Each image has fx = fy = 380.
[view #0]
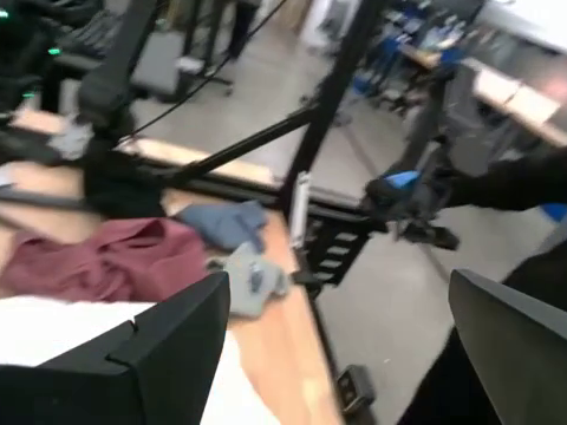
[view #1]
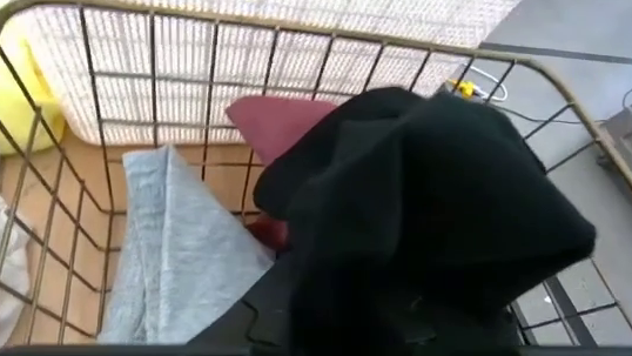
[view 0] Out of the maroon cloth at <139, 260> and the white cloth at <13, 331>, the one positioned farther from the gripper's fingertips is the maroon cloth.
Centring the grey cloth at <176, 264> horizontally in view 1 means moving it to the right.
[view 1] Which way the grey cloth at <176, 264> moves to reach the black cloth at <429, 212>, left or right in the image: right.
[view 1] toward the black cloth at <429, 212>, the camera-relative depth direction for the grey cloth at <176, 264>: closer
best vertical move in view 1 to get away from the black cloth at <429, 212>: down
